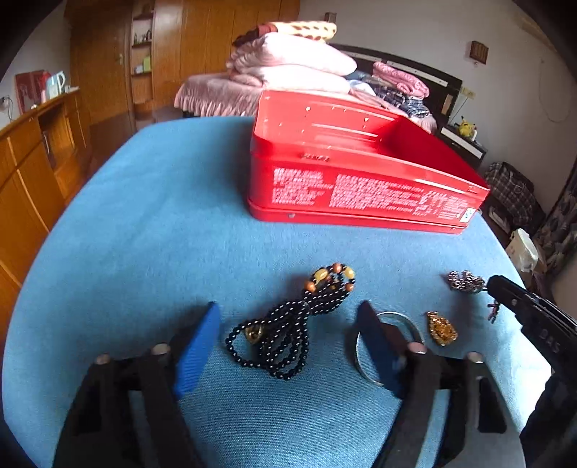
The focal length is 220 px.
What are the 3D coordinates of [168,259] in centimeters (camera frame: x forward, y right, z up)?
(13.9, -8.4, -1.0)

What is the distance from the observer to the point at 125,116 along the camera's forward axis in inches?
85.01

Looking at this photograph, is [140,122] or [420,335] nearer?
[420,335]

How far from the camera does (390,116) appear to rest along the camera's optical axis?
0.996 feet

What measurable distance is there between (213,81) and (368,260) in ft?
5.21

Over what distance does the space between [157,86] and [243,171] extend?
3.27 m

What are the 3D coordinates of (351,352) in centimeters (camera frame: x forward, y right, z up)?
(11.2, 3.6, -6.1)

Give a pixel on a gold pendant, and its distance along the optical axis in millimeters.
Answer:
(442, 329), 118 millimeters

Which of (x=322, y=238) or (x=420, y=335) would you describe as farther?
(x=322, y=238)

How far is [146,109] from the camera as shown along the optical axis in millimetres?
2193

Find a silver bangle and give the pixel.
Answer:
(408, 324)

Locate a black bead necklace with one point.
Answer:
[289,324]

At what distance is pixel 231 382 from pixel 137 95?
367.6 centimetres

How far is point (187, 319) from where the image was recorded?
0.371 ft

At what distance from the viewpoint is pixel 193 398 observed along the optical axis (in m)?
0.08

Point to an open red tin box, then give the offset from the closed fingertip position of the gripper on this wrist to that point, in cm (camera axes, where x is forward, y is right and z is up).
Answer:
(360, 180), offset (1.8, 5.2, 8.1)

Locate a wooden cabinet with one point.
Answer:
(32,161)

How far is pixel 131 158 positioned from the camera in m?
0.23

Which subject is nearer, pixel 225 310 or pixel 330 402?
pixel 330 402

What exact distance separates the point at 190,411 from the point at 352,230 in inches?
6.78

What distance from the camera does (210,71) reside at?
7.533 ft

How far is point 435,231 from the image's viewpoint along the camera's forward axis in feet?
0.64
